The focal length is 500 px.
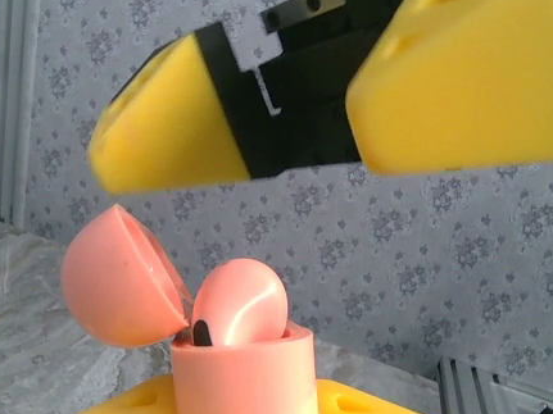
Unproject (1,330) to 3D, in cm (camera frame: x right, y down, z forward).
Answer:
(-30.4, 13.6, 52.7)

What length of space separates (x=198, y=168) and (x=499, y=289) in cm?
58.0

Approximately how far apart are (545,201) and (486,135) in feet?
2.010

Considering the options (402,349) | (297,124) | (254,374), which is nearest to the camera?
(254,374)

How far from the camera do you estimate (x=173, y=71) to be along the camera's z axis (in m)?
0.162

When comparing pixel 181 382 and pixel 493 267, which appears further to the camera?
pixel 493 267

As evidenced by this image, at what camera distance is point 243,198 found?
0.693 meters

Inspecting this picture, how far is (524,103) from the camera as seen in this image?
0.228ft

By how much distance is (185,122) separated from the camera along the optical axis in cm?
16.5

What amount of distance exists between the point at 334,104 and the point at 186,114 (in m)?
0.048

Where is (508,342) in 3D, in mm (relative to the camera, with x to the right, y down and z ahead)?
(297, 175, 665)

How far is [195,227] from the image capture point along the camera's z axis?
72.8 cm

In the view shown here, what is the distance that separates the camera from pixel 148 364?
0.546 metres

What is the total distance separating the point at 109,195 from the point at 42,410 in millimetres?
374

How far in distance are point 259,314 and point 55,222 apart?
31.54 inches

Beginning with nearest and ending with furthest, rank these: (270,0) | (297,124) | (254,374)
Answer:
(254,374) → (297,124) → (270,0)

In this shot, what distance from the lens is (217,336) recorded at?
0.216 ft

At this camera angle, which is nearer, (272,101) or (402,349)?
(272,101)

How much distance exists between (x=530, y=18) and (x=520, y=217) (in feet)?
2.022

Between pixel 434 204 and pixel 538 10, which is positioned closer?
pixel 538 10

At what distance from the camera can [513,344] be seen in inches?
26.15

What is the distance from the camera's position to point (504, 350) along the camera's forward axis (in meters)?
0.669

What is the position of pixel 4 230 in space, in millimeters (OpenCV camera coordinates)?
(-413, 35, 728)
